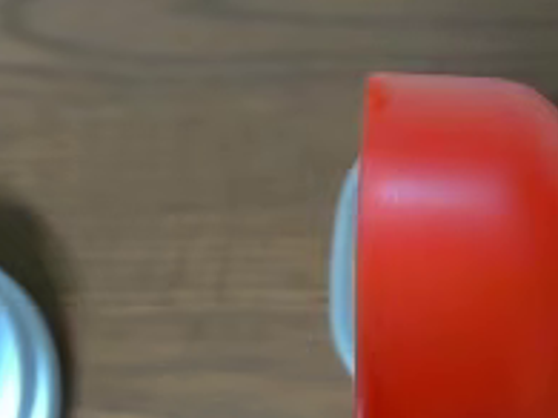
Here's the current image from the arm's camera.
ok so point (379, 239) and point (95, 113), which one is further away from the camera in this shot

point (95, 113)

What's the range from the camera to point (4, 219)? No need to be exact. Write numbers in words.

four hundred seventy-four millimetres

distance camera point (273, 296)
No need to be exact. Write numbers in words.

four hundred thirty-one millimetres

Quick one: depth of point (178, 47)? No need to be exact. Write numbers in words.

four hundred eighty-seven millimetres

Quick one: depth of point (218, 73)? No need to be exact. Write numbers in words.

four hundred seventy-seven millimetres

